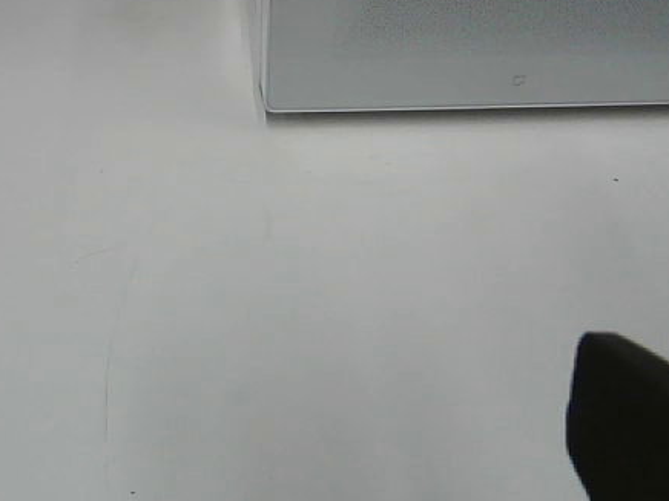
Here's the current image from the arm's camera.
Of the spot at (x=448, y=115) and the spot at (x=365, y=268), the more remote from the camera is the spot at (x=448, y=115).
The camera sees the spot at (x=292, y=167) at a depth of 521 millimetres.
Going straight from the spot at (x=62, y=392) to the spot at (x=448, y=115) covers 336 millimetres.
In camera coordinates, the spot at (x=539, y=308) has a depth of 459 millimetres.
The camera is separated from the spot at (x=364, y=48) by 505 millimetres.
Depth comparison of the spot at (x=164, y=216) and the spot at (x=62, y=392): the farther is the spot at (x=164, y=216).
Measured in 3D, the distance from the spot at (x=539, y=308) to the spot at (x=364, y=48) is 201 millimetres.
